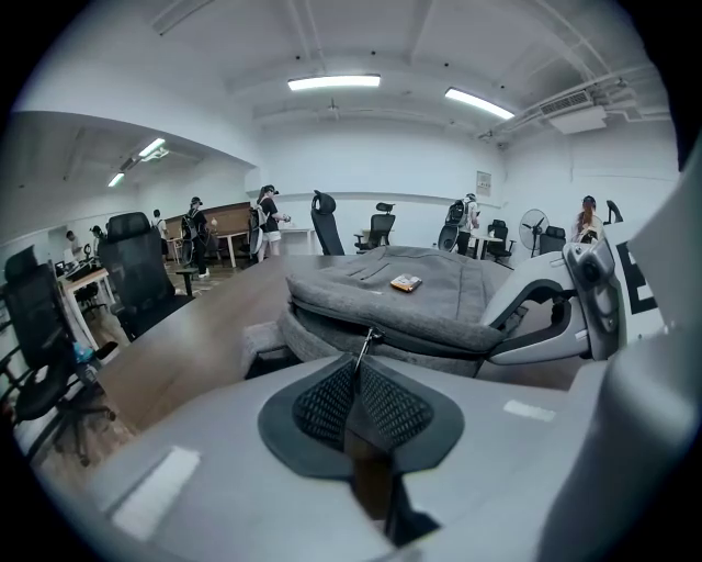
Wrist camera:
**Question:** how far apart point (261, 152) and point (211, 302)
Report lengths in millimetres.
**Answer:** 4013 mm

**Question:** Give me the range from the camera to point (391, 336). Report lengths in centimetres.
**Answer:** 14.2 cm

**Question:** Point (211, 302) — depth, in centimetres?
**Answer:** 33.1 cm

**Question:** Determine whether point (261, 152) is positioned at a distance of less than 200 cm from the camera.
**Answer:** No

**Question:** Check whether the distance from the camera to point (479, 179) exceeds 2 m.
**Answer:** Yes

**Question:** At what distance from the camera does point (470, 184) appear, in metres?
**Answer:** 3.017 m

